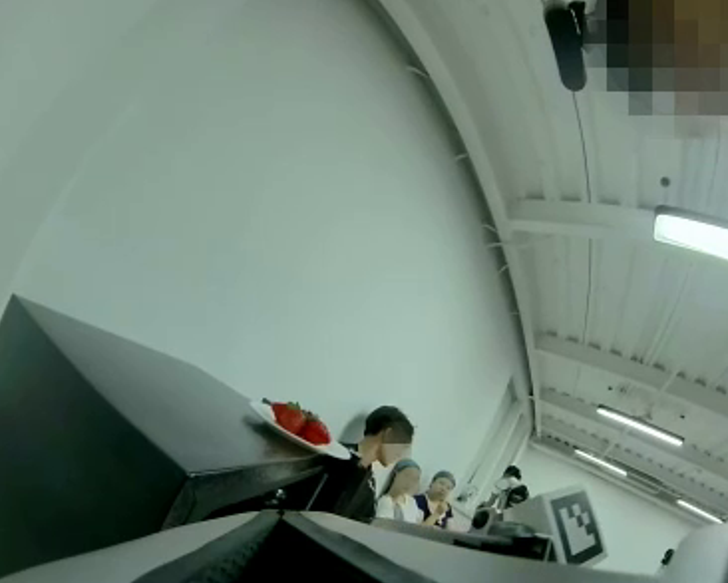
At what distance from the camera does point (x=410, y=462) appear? 187.0 cm
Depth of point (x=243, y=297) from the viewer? 92.8 cm
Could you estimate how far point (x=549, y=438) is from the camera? 453.5 cm
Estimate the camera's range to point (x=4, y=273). 39.6 cm
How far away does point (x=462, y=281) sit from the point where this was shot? 208.6 cm
